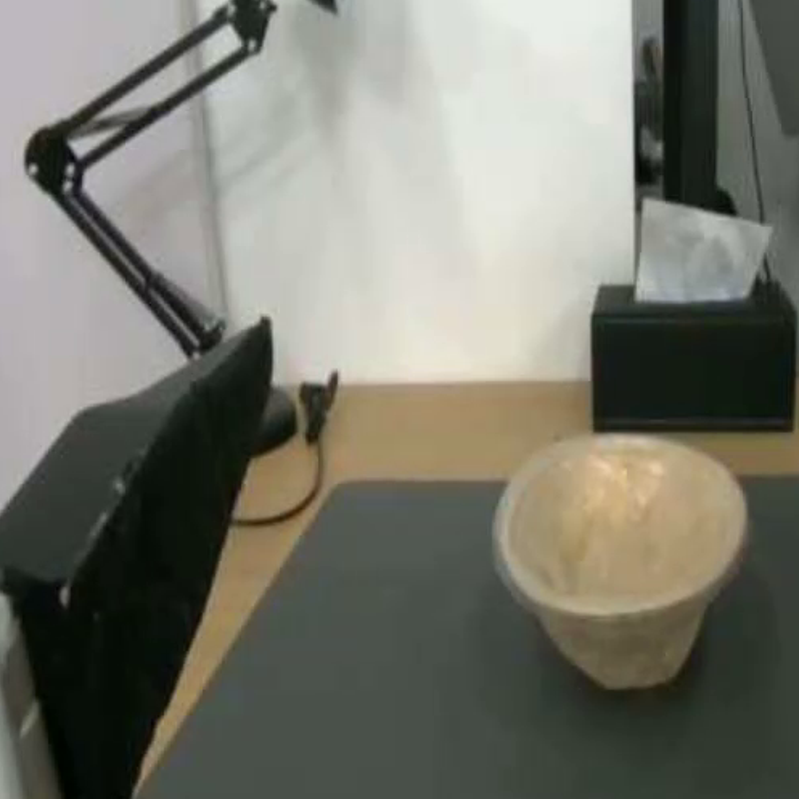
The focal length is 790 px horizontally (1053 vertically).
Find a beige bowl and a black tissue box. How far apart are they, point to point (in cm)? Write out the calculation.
Beige bowl: pixel (621, 531), depth ≈ 53.9 cm
Black tissue box: pixel (674, 365), depth ≈ 76.8 cm
Offset in the image plane ≈ 12.1 cm
Depth offset = 76.8 - 53.9 = 22.9 cm
Straight-line distance = √(offset in the image plane² + depth offset²) = √(12.1² + 22.9²) = 25.9 cm
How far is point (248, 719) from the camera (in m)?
0.46
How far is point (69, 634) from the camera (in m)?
0.08
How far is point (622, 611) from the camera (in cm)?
39.7
